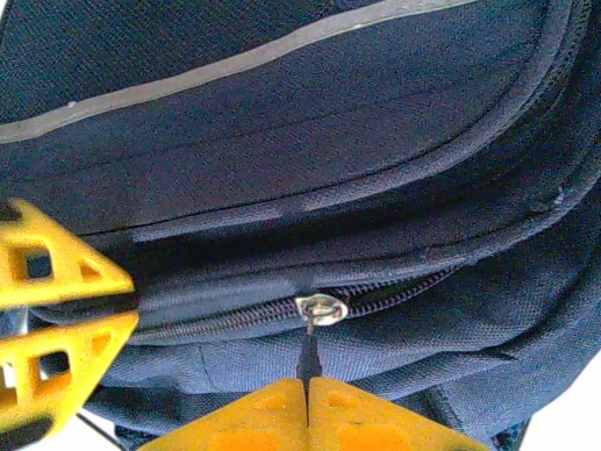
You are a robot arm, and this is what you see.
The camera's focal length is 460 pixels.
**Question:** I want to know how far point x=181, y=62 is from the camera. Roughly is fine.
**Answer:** Roughly 6 in

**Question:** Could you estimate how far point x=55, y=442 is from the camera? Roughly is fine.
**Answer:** Roughly 12 in

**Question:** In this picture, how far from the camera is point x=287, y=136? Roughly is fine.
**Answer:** Roughly 5 in

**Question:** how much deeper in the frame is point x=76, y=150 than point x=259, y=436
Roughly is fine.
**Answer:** Roughly 4 in

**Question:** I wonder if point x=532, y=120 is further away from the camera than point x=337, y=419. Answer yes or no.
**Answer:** Yes

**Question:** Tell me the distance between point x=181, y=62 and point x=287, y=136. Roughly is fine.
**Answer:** Roughly 2 in

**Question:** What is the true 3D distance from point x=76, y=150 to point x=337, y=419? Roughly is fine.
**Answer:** Roughly 5 in

